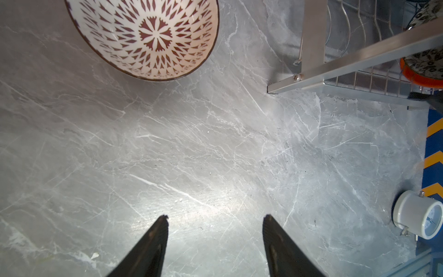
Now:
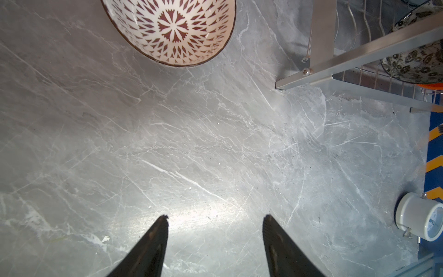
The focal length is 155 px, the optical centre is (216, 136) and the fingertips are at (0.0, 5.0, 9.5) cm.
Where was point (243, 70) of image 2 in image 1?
[232, 75]
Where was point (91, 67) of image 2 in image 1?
[70, 81]
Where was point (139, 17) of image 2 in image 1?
[118, 27]
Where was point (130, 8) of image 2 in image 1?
[107, 18]
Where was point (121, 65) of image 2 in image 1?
[102, 77]
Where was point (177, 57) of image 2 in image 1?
[161, 67]
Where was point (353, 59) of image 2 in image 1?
[345, 65]
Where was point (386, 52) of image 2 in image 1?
[382, 58]
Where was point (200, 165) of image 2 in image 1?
[190, 176]
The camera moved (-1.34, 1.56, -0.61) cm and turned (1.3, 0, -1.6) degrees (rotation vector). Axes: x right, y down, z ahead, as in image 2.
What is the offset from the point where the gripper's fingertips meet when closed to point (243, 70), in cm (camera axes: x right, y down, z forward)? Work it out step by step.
In image 1: (232, 75)
Lens distortion: small, but non-square pixels can throw off triangulation
Depth by eye ≈ 21.8 cm
Right of the camera ≈ 3.7 cm
Down from the camera ≈ -8.7 cm
Offset = (right, down, depth) - fingertips = (3.7, -8.7, 21.8) - (0.0, 5.0, 9.5) = (3.7, -13.7, 12.3) cm
Would closing now pinch that exact spot? no
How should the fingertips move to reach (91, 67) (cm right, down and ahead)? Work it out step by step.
In image 1: (70, 81)
Lens distortion: small
Without the rotation = (70, 81) rotated by (-1.3, 0, 1.6) degrees = (73, 81)
Disparity in x = 73 - 91 = -18 px
Pixels from centre = 73 - 216 = -143 px
Depth = (focal length × move right - pixels from centre × move ahead) / disparity = (155 × (-1.34) - (-143) × (-0.61)) / (-18) = (-207.7 - 87.23) / (-18) = -294.93 / (-18) = 16.4 cm
Right of the camera ≈ -13.3 cm
Down from the camera ≈ -6.7 cm
Offset = (right, down, depth) - fingertips = (-13.3, -6.7, 16.4) - (0.0, 5.0, 9.5) = (-13.3, -11.7, 6.9) cm
Would closing now pinch that exact spot? no
